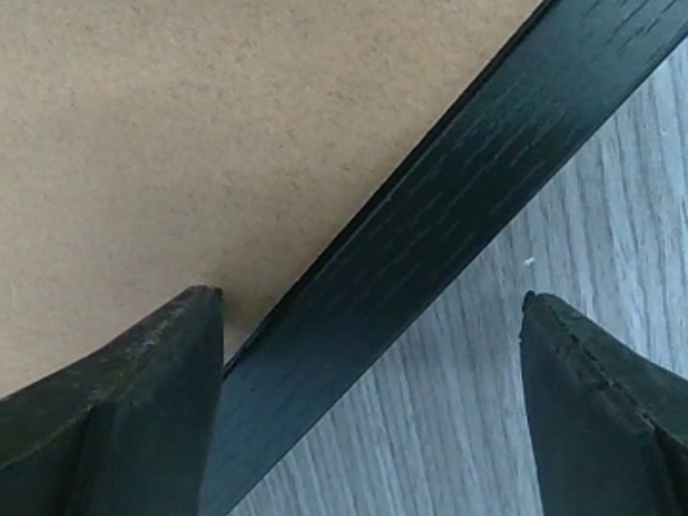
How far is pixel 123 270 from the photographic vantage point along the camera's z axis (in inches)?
6.09

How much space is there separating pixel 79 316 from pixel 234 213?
0.129ft

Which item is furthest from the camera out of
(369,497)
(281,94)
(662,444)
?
(369,497)

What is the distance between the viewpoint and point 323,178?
141 mm

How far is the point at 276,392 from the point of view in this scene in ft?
0.50

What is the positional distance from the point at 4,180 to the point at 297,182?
5.5cm

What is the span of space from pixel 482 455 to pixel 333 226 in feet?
0.22

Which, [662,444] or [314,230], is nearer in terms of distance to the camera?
[662,444]

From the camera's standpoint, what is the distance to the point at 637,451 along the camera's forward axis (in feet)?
0.27

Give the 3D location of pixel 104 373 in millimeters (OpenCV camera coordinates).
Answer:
(-29, 14, 103)

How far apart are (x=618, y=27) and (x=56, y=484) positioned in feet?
0.31

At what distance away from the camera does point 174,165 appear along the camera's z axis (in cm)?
14.5

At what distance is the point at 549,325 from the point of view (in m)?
0.12

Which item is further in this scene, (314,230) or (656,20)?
(314,230)

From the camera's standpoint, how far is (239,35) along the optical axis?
13.4cm

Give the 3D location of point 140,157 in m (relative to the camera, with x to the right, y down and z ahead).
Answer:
(-0.035, -0.018, 0.145)

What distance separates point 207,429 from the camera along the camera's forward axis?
13.7 centimetres

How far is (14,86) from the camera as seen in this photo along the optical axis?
5.70 inches

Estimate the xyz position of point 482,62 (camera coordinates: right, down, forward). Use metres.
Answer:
(0.022, -0.031, 0.129)

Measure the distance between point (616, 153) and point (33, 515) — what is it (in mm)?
116

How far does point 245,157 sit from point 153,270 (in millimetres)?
29

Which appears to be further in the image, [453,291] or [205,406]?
[453,291]

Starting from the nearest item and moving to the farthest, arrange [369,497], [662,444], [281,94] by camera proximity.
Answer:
1. [662,444]
2. [281,94]
3. [369,497]
